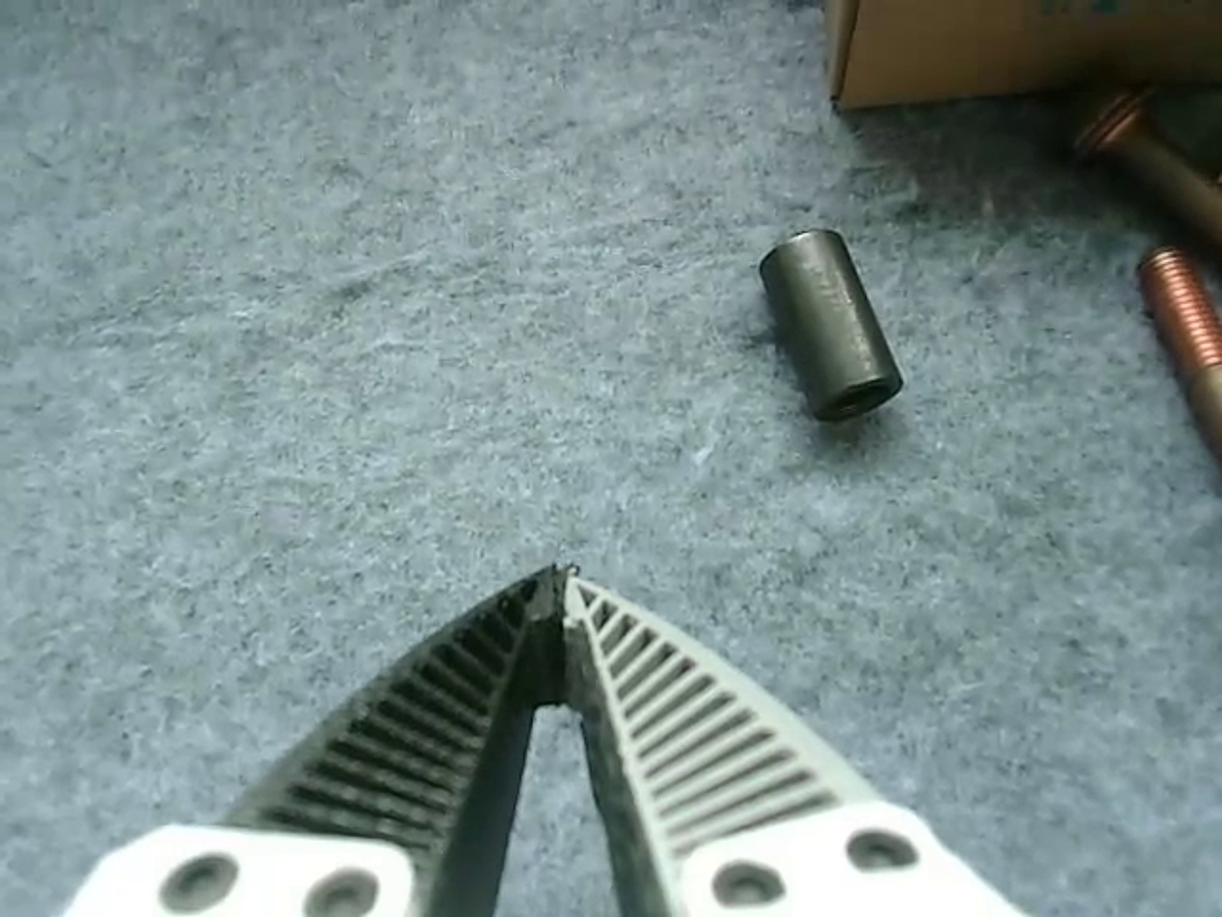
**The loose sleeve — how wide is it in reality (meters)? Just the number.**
0.018

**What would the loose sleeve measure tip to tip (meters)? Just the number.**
0.037

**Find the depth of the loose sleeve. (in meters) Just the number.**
0.163

